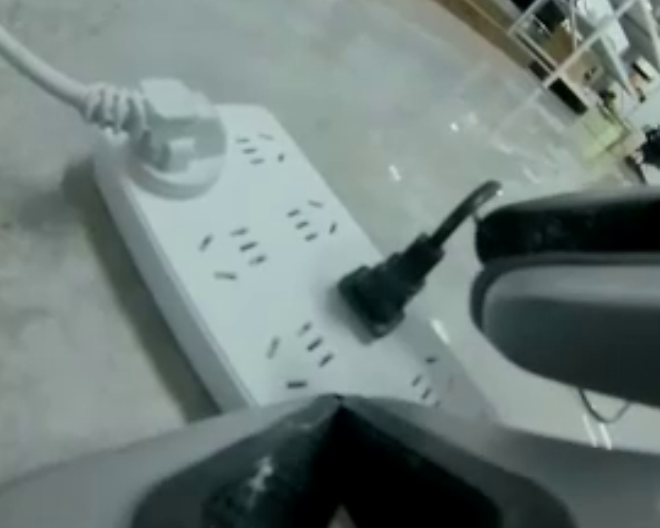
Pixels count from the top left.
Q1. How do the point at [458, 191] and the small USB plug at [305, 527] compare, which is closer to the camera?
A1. Not found

